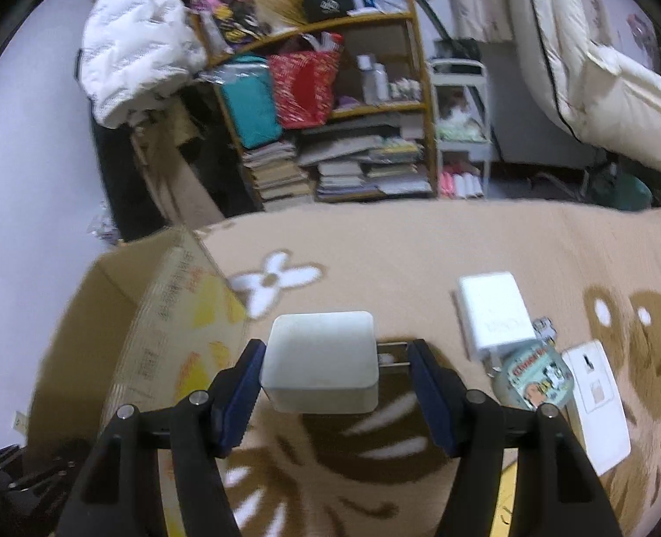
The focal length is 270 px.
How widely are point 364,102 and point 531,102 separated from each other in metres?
0.768

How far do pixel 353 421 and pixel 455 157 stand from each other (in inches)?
43.25

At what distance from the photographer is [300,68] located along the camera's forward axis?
0.613 meters

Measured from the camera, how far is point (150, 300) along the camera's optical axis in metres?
0.122

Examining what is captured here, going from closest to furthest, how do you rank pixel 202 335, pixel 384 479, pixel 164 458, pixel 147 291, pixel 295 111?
pixel 164 458 < pixel 384 479 < pixel 202 335 < pixel 147 291 < pixel 295 111

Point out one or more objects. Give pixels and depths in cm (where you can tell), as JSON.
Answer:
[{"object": "white wall plate", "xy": [596, 400]}, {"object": "larger white charger", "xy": [495, 317], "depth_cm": 16.7}, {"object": "box", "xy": [163, 334], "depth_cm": 12.8}, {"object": "white plug charger", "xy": [320, 356], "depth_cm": 10.7}, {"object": "tan blanket", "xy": [425, 255], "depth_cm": 25.6}, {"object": "cartoon-printed case", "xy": [530, 373], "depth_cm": 13.1}]

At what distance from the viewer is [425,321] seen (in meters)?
0.205

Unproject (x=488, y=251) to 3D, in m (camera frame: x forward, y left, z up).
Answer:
(0.242, -0.161, 0.019)

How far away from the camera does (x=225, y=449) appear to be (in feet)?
0.197

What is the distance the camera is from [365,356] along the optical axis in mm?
105

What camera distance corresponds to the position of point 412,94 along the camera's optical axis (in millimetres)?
744

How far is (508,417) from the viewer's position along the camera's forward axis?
0.063 meters

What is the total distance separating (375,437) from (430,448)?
0.038 meters

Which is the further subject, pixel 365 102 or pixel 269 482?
pixel 365 102

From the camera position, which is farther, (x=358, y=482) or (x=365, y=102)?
(x=365, y=102)

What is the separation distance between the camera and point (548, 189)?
0.887m

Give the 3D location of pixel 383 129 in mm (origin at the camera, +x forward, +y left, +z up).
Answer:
(871, -188, 501)

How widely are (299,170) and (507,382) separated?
3.024 ft
